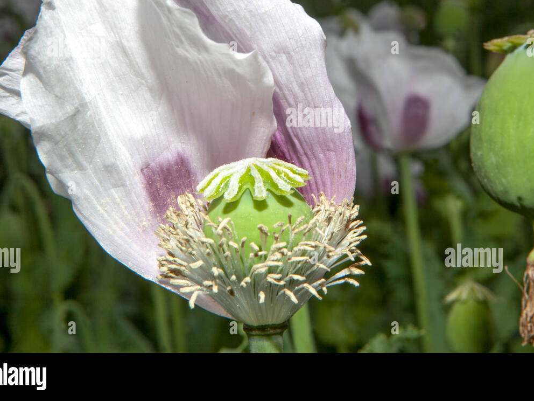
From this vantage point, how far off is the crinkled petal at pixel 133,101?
26.4 cm
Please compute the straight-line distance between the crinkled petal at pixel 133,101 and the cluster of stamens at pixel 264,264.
5.0 cm
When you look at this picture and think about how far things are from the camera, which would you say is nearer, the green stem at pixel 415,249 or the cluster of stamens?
The cluster of stamens
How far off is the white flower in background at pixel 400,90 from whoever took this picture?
52.7 cm
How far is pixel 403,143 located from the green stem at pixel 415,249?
6.9 cm
